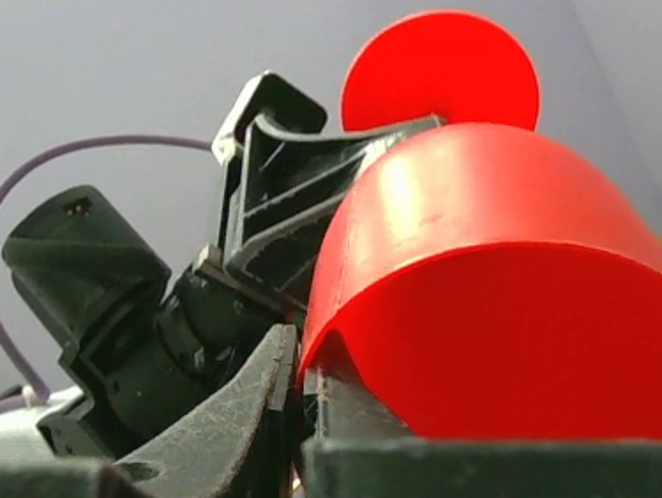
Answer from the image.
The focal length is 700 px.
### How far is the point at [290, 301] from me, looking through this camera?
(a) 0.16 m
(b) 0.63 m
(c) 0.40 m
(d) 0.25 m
d

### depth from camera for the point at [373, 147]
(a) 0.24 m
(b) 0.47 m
a

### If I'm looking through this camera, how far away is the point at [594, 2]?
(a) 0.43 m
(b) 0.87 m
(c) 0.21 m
b

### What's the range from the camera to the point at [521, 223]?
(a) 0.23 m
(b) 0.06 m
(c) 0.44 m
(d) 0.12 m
d

